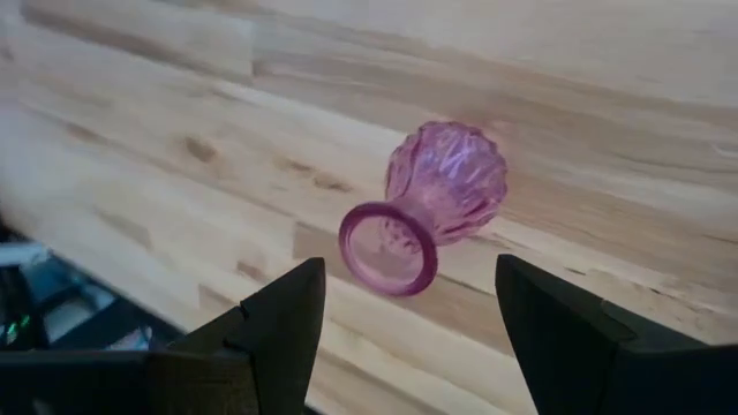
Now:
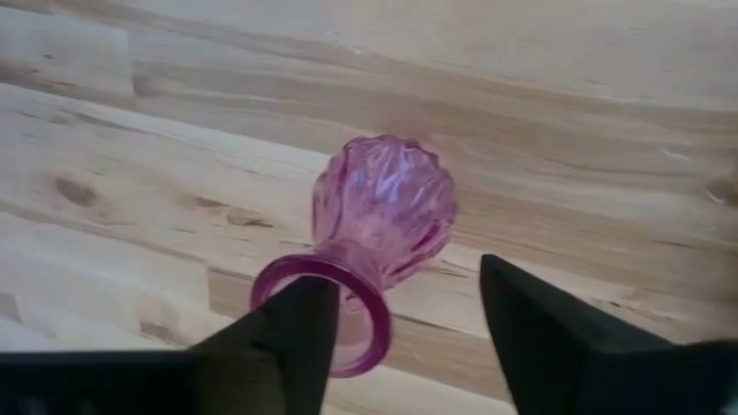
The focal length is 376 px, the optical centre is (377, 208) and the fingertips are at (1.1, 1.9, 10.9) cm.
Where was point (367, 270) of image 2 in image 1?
[426, 223]
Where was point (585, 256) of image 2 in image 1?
[630, 243]
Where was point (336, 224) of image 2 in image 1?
[405, 187]
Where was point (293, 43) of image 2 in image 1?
[381, 36]
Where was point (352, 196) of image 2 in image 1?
[420, 168]
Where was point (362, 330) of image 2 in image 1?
[413, 267]
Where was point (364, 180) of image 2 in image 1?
[432, 156]
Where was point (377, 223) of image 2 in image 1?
[437, 191]
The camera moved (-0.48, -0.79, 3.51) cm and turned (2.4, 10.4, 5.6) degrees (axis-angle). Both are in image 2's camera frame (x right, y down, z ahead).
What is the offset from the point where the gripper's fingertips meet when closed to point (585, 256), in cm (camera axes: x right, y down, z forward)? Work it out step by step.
Match in image 1: (630, 243)
Lens distortion: small
With the camera's turn undone = (630, 243) rotated by (-2.4, -10.4, -5.6) degrees = (544, 235)
Parallax in x = 544 - 585 = -41 px
Pixels from centre = 544 - 377 = 167 px
Depth = (focal length · move right - pixels from centre · move ahead) / parallax = (376 · (-0.48) - 167 · 3.51) / (-41) = (-180.48 - 586.17) / (-41) = -766.65 / (-41) = 18.7 cm
Right of the camera = (x - centre x) · depth / focal length = (585 - 377) · 18.7 / 376 = 10.3 cm
Down from the camera = (y - centre y) · depth / focal length = (256 - 208) · 18.7 / 376 = 2.4 cm
From the fingertips = (right, down, depth) - fingertips = (10.3, 2.4, 18.7) - (1.1, 1.9, 10.9) = (9.2, 0.5, 7.8) cm
Between the fingers? no
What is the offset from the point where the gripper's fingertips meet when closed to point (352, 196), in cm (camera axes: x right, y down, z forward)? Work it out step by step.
Match in image 1: (420, 168)
Lens distortion: small, but the shift is too small to rely on once the turn is undone
Depth ≈ 12.4 cm
Right of the camera = (x - centre x) · depth / focal length = (352 - 377) · 12.4 / 376 = -0.8 cm
Down from the camera = (y - centre y) · depth / focal length = (196 - 208) · 12.4 / 376 = -0.4 cm
From the fingertips = (right, down, depth) - fingertips = (-0.8, -0.4, 12.4) - (1.1, 1.9, 10.9) = (-1.9, -2.3, 1.5) cm
Between the fingers? no
